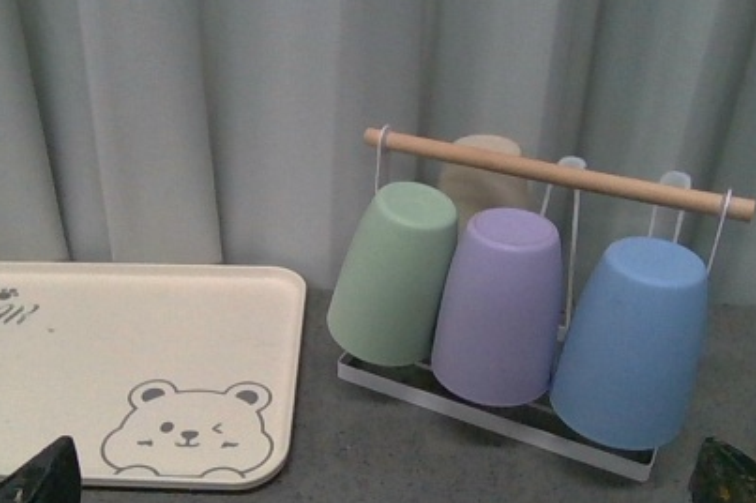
Prompt: fingers to the cup rack at (531,425) how far
Use cm. Answer in JSON.
Response: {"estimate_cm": 43.4}

